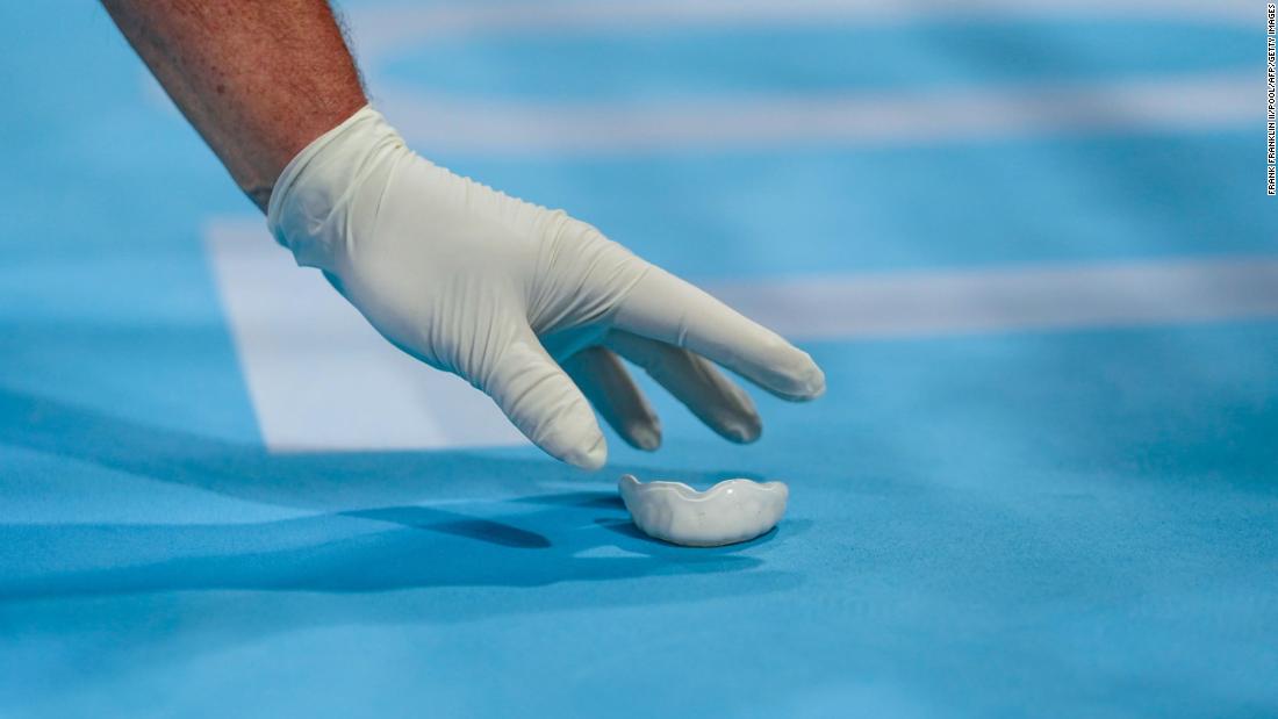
**Estimate depth: the white latex glove located at (521, 299). In cm, please. Format: JSON**
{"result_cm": 86.2}

**Give me the depth of the white mouthguard located at (704, 510). In cm, please. Format: JSON**
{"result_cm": 85.7}

**Check: the surface at (303, 81) nearer than 200 centimeters to camera? Format: JSON**
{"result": true}

**Along the viewing direction, how far away is the surface at (1083, 246)? In cm, please. Format: JSON**
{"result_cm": 129.3}

**Estimate the distance from the camera to the surface at (864, 404). In cm, please. Format: JSON**
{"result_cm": 107.1}

**If you stretched a string from the white latex glove located at (521, 299) straight to the white mouthguard located at (704, 510), how long would it be? In cm, please. Format: JSON**
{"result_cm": 10.6}

**How far back from the lens is the surface at (1135, 277)? In cm, please. Format: JSON**
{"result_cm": 124.7}

